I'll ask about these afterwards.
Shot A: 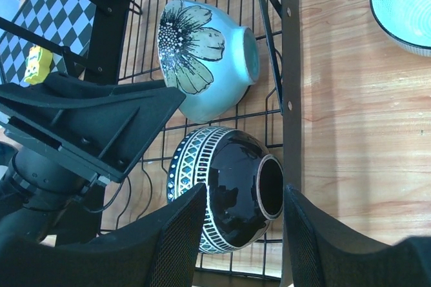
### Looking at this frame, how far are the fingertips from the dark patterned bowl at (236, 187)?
The Euclidean distance from the gripper fingertips to the dark patterned bowl at (236, 187) is 5.0 cm.

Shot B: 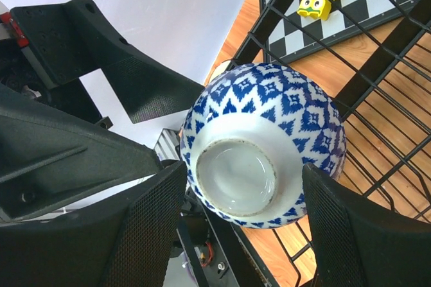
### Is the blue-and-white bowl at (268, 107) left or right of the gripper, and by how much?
Relative to the jaws, the side-to-side position of the blue-and-white bowl at (268, 107) is 1.3 cm to the right.

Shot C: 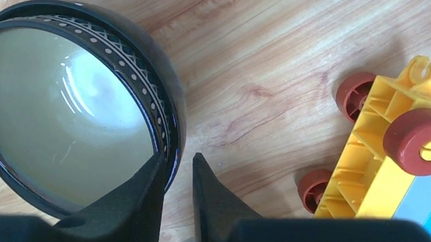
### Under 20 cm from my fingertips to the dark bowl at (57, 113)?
yes

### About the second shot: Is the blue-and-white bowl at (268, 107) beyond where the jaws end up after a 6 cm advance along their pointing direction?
no

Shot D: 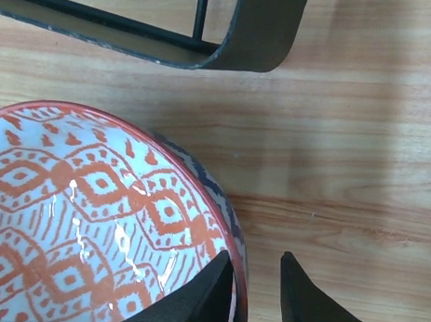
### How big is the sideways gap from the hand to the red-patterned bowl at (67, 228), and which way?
The side offset from the fingertips to the red-patterned bowl at (67, 228) works out to 8.1 cm to the left.

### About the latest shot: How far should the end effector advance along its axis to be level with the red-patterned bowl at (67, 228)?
For the fingertips to be even with the red-patterned bowl at (67, 228), the arm must advance 2.1 cm.

